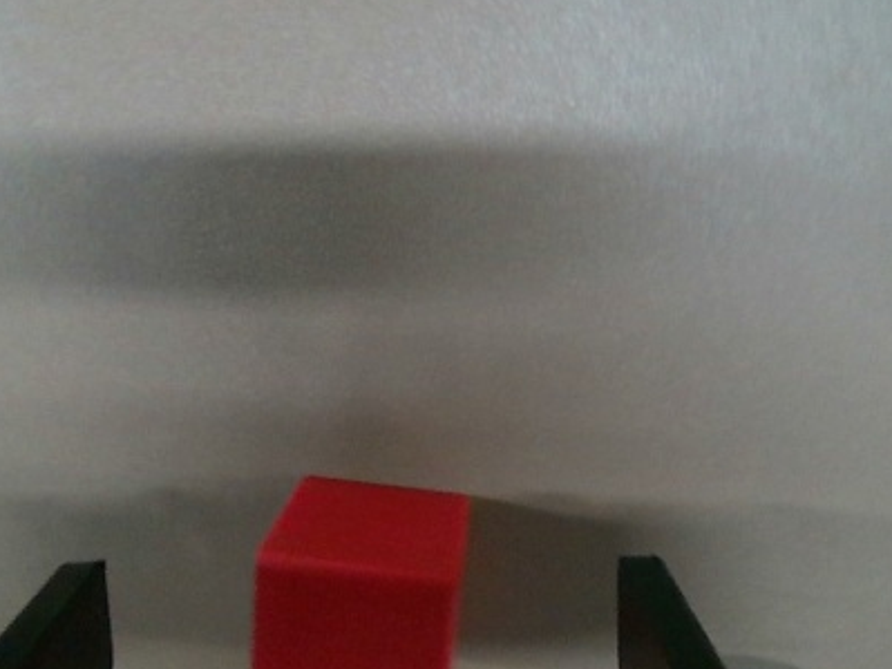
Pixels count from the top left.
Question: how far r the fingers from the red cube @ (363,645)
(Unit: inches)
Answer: Close to 0.9 in.

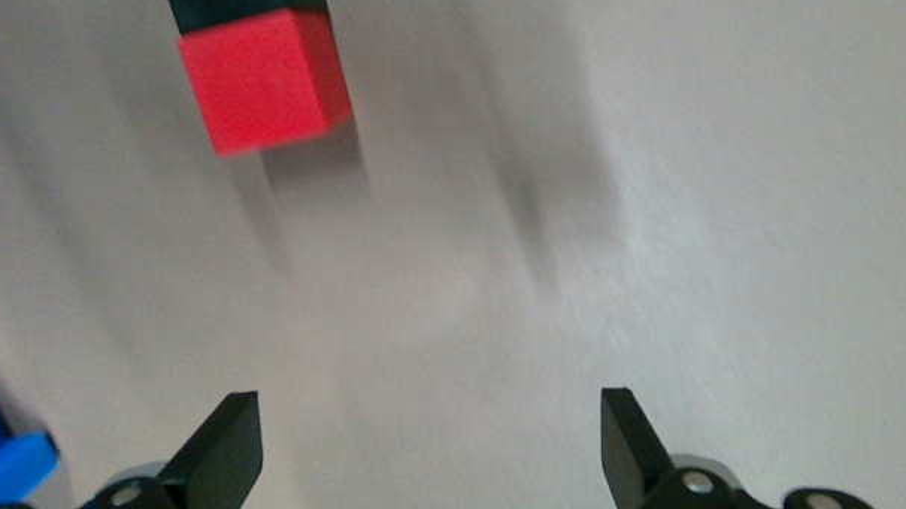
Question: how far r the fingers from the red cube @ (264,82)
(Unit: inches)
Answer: Close to 3.9 in.

